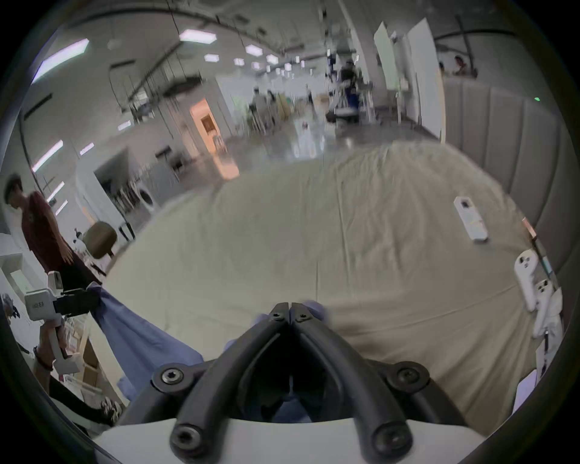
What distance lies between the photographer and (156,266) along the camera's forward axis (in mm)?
540

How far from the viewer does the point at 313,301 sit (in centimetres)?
28.1

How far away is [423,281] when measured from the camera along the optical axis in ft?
0.758

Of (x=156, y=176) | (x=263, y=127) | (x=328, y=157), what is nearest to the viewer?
(x=328, y=157)

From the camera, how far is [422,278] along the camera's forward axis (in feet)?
0.774

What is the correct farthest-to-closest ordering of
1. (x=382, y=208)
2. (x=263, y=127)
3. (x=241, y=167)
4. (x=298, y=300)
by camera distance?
(x=263, y=127), (x=241, y=167), (x=382, y=208), (x=298, y=300)

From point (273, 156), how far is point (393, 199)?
271.9cm

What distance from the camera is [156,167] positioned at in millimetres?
2037

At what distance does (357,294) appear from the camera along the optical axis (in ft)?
0.875

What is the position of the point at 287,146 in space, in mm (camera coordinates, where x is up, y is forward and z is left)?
(1612, 2978, 56)

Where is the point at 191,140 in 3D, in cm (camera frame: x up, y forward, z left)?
(406.4, 610.6, 435.5)

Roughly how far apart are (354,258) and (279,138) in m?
4.168

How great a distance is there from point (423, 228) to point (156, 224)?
1327mm

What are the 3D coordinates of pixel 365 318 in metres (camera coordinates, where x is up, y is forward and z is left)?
(-0.136, 0.233, -0.119)

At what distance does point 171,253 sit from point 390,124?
12.103 feet

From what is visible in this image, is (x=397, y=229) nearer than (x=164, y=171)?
Yes

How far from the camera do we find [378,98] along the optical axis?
3.362 metres

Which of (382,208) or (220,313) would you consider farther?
(382,208)

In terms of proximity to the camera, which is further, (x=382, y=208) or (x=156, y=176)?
(x=156, y=176)

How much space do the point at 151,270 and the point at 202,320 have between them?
438 mm

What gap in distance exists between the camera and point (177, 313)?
1.138ft

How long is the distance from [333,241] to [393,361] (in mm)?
264

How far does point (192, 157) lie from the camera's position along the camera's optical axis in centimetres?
645.7
